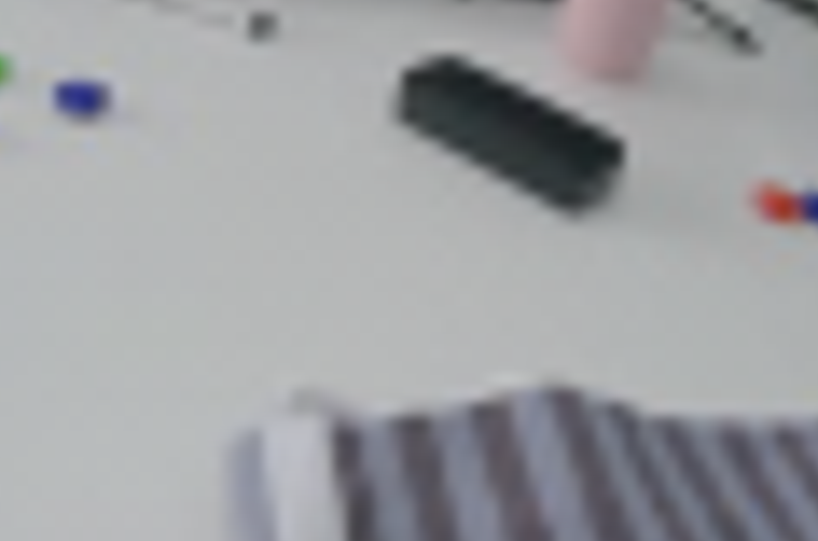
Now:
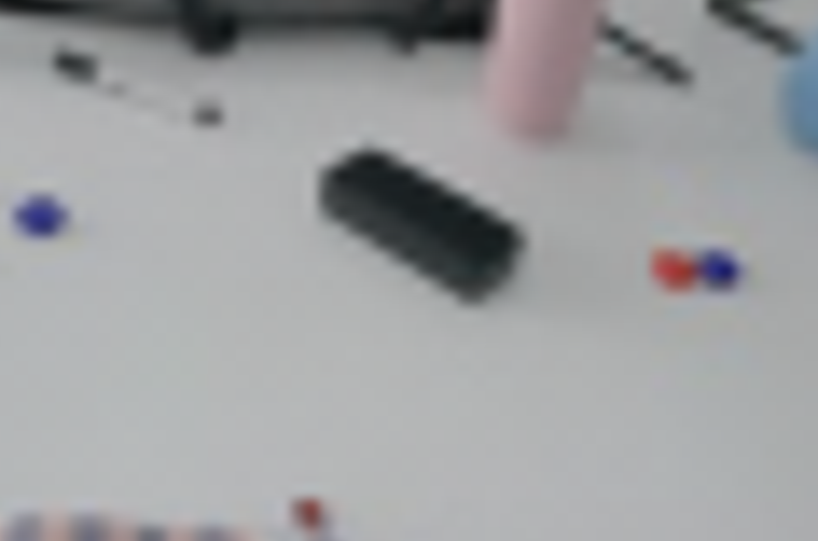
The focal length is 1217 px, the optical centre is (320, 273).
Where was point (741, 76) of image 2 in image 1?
[806, 51]
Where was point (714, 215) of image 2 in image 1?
[806, 159]
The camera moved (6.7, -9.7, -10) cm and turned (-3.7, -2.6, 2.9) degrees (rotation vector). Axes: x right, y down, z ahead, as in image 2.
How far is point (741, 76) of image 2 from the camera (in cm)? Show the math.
Same point in image 1: (806, 51)
Lens distortion: too large to triangulate
Depth by eye ≈ 103.7 cm
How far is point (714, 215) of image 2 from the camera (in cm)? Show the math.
Same point in image 1: (806, 159)
Lens distortion: too large to triangulate
Depth by eye ≈ 84.9 cm
